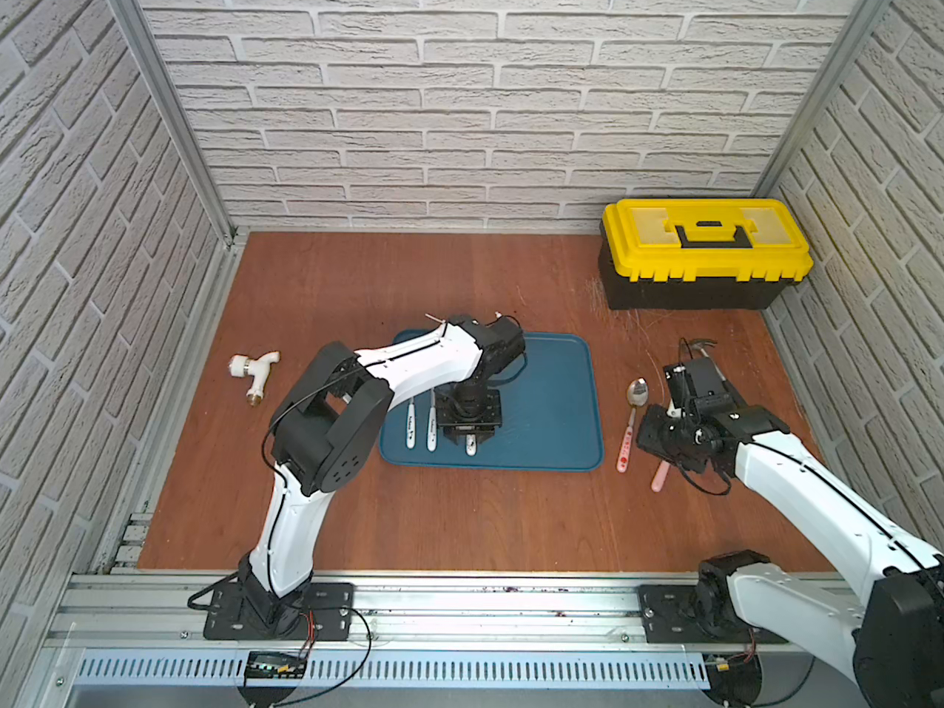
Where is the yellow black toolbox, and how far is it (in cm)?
(658, 253), 97.2 cm
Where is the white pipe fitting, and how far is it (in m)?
(240, 365), 0.973 m
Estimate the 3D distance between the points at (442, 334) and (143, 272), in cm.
60.8
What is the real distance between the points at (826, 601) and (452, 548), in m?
0.476
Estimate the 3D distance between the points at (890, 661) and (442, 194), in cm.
98.5
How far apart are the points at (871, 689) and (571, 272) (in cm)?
81.4
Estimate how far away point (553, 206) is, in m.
1.217
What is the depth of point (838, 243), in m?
0.945
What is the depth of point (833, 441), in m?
0.959
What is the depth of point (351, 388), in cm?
56.6
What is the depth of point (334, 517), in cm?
84.5
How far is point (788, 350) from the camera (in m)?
1.092
